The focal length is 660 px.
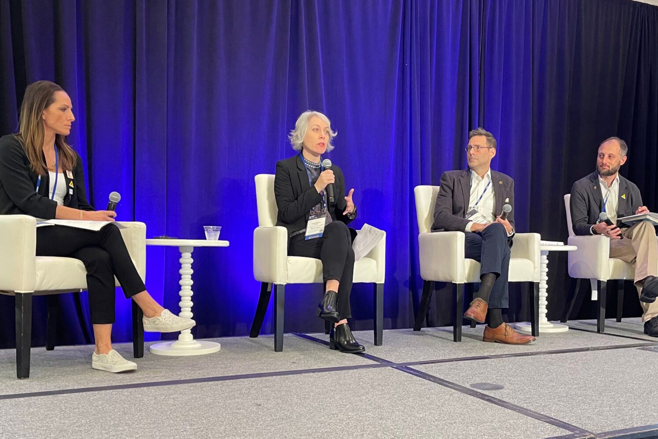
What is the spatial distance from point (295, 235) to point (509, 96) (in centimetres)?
220

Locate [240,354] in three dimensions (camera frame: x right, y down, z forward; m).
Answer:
(-0.38, 0.59, 2.91)

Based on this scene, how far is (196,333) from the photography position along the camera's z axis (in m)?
3.60

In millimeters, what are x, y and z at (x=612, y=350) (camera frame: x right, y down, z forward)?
(1341, 621, 3058)

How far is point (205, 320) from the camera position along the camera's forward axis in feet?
11.9

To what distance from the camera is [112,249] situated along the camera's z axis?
249cm

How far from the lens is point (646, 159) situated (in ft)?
16.7

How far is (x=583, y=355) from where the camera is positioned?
2.90m

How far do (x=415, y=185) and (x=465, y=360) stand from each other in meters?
1.70

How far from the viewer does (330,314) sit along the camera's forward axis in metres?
2.87

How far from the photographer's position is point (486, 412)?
6.02 feet

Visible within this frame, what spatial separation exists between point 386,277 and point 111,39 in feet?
6.73

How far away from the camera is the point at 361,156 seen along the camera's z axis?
4.07 m

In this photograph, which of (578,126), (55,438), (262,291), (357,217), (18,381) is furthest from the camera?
(578,126)

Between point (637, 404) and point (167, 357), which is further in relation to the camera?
point (167, 357)

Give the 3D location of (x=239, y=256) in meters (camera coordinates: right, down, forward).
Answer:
(-0.49, 0.21, 3.73)

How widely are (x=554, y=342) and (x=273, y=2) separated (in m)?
2.40

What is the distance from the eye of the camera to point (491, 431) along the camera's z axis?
1.64 m

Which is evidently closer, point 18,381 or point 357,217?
point 18,381

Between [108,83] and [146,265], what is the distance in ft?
3.08

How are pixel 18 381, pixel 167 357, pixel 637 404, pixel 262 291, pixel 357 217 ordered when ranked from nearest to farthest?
pixel 637 404, pixel 18 381, pixel 167 357, pixel 262 291, pixel 357 217

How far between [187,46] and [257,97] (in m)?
0.46
